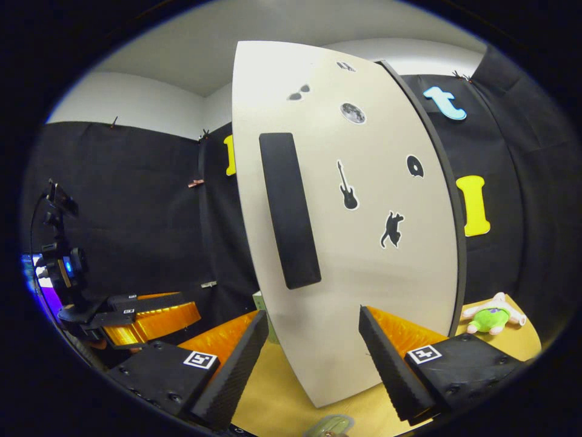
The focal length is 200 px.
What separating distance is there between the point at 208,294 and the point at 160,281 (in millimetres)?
285

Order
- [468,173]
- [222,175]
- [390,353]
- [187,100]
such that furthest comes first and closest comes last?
[187,100] > [222,175] > [468,173] > [390,353]

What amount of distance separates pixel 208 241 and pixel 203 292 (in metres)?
0.306

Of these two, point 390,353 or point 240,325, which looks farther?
point 240,325

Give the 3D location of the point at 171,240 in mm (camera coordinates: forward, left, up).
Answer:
(795, 576, -115)

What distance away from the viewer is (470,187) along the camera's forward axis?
1.795 ft

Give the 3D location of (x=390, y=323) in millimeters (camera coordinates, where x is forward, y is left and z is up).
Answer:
(97, -63, -78)

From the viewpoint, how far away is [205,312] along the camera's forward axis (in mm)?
819

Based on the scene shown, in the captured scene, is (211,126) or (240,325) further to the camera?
(211,126)

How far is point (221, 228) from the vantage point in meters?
0.959

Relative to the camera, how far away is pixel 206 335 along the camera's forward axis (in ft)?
0.296

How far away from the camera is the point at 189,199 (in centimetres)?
95.0

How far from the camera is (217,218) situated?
96.8 centimetres

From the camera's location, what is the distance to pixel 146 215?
0.697 m

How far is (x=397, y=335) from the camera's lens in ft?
0.261

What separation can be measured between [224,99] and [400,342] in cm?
163.0

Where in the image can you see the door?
[365,260]

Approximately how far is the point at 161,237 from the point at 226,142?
0.637 meters
